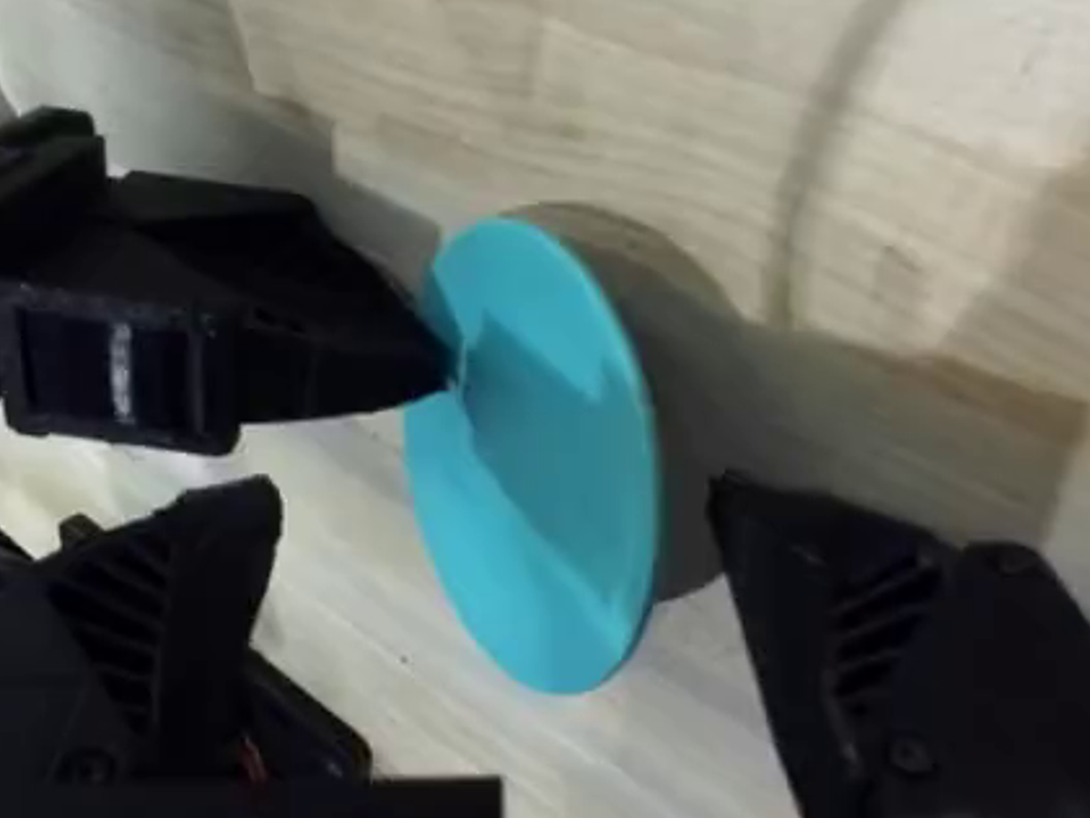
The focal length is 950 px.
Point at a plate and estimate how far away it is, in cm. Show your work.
Position in the image: (550, 495)
Endpoints: (533, 226), (533, 687)
Size in the image = 687 - 226 = 461 px
Real size ≈ 11.1 cm
Depth = focal length · real size / size in the image = 950 · 11.1 / 461 = 22.9 cm
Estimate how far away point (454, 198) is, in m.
0.244
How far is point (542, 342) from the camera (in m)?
0.215
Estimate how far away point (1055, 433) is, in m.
0.178
